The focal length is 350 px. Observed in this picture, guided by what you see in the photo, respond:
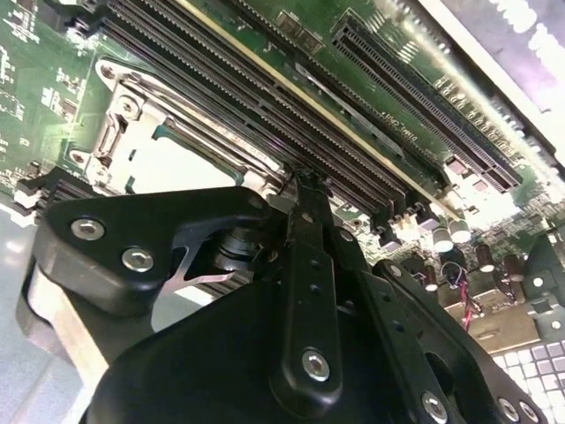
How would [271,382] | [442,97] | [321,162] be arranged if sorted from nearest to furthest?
[271,382]
[442,97]
[321,162]

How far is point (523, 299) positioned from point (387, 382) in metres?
0.139

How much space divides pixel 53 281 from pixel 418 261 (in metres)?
0.160

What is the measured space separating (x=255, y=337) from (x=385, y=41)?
0.098m

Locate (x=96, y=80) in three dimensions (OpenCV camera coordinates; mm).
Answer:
(-74, -52, 139)

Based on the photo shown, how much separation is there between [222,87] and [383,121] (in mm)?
62

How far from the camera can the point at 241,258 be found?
0.110m

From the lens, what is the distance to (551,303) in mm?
154

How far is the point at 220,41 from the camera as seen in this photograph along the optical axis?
0.118m

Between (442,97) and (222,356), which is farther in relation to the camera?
(442,97)

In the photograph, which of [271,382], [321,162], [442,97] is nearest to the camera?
[271,382]

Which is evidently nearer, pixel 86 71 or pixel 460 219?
pixel 86 71

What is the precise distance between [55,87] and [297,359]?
5.86 inches

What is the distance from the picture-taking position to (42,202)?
17.7cm

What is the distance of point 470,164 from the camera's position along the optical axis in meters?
0.128

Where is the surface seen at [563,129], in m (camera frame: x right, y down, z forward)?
(0.042, -0.012, 0.052)

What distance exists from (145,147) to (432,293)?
165 mm

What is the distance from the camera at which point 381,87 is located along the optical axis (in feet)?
0.402

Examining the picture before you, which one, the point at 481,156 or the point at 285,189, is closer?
the point at 481,156

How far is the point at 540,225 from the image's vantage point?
0.508ft

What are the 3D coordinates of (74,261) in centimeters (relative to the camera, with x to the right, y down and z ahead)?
(-3.9, 1.0, 6.5)

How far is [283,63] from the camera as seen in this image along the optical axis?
118 millimetres

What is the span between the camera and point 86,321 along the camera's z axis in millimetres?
66
